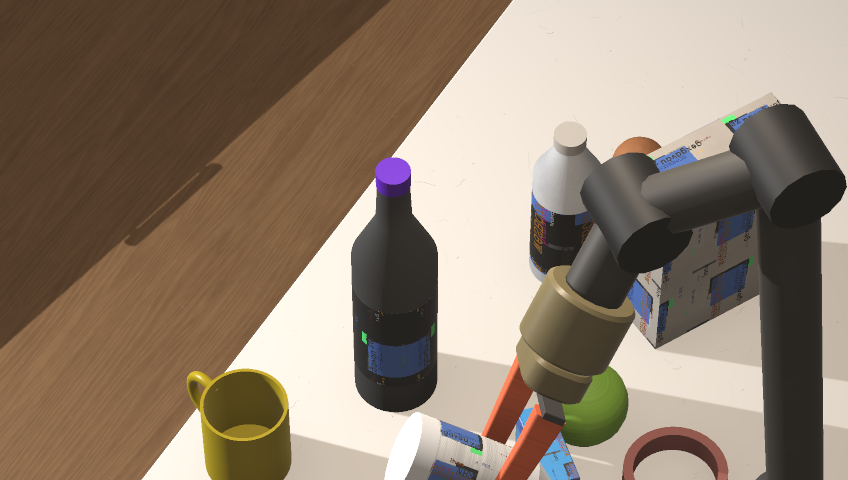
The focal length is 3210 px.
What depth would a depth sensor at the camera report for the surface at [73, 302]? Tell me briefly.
4.09m.
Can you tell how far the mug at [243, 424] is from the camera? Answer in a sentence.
I'd estimate 2.91m.
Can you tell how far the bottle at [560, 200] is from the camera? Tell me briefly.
2.91m.
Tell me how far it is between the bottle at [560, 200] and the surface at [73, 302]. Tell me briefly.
1.32m or so.
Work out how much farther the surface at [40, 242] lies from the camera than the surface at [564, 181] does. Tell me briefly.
Looks like 1.25m.
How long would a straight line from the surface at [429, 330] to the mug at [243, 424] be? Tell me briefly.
About 0.20m, straight-line.
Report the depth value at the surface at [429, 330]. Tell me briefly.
Roughly 2.85m from the viewpoint.
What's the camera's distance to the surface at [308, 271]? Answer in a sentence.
The surface at [308, 271] sits about 3.03m away.
